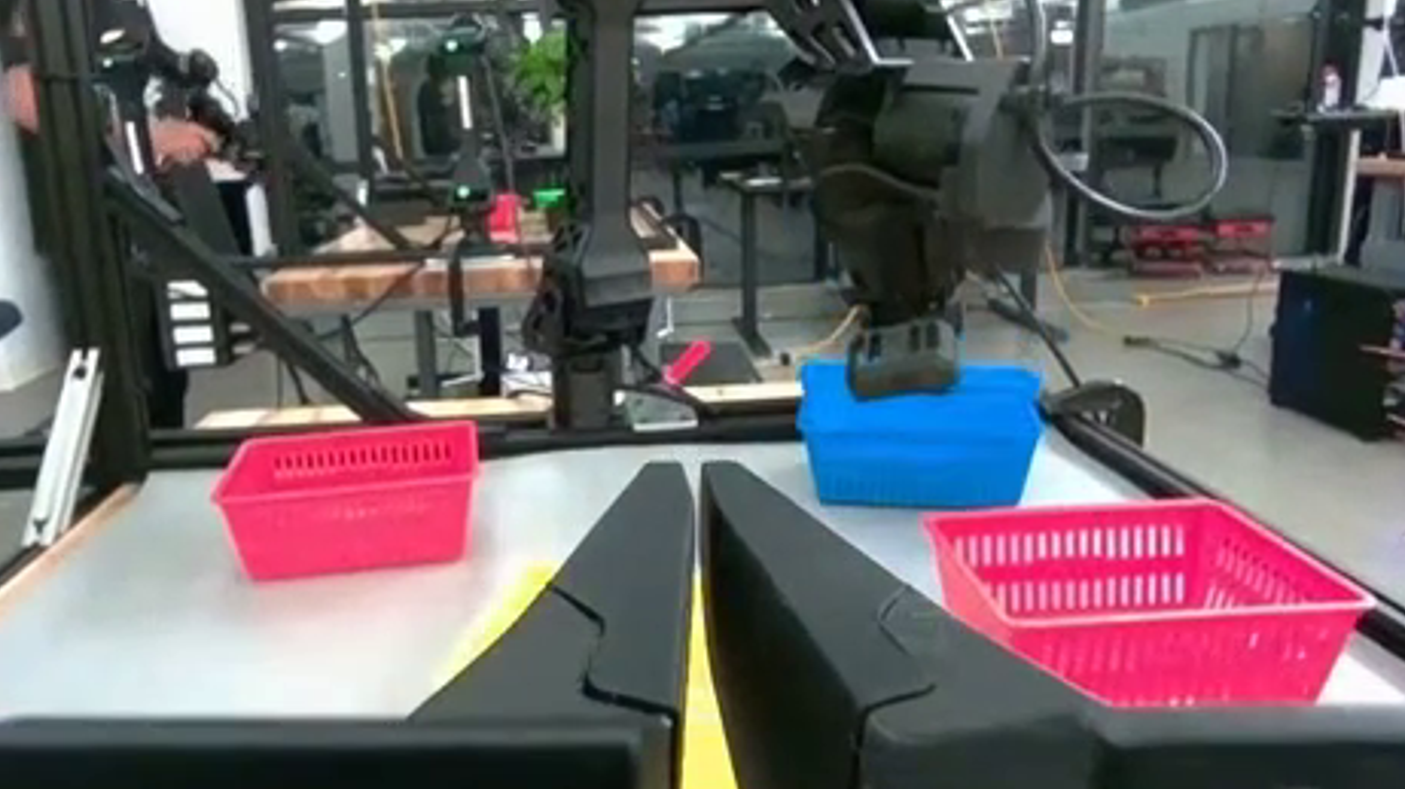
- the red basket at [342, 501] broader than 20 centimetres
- no
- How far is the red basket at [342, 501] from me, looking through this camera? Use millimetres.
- It's roughly 567 millimetres from the lens.
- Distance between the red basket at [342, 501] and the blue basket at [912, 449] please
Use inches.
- About 13.5 inches, straight-line.
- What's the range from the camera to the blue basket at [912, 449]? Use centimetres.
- About 61.2 centimetres.
